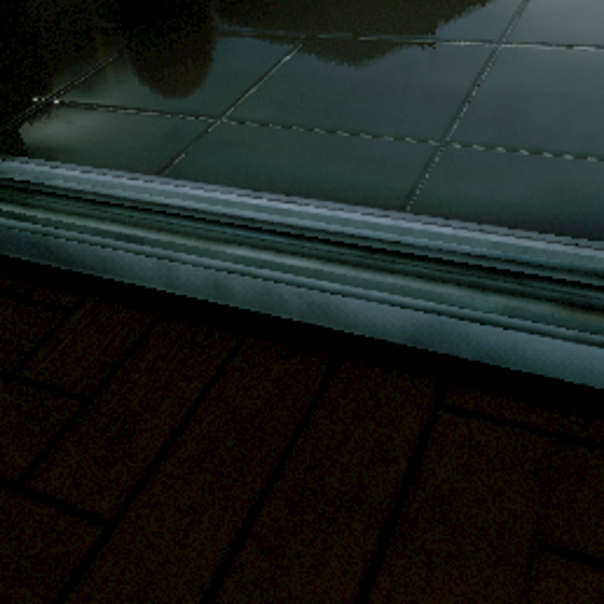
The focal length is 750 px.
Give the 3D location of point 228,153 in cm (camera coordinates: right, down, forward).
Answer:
(-15, -31, 149)

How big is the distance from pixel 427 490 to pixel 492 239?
353 mm

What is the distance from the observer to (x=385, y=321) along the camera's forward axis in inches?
39.8

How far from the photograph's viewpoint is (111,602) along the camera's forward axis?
789 millimetres

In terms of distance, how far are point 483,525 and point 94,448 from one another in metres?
0.47

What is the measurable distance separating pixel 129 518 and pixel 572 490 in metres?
0.48

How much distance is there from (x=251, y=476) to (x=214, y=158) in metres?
0.78

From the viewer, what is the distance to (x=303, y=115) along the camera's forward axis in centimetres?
158

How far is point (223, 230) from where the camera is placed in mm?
1165

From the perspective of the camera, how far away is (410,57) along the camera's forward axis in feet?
5.78

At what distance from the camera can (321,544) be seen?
2.67 feet

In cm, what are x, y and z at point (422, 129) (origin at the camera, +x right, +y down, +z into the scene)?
(24, -35, 148)

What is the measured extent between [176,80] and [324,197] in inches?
27.8

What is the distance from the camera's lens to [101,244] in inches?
46.1

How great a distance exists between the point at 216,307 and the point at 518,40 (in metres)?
1.11

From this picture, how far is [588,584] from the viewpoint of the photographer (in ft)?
2.48

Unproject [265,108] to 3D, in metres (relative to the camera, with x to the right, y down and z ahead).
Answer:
(-0.08, -0.44, 1.63)

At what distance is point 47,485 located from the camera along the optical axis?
2.98 ft
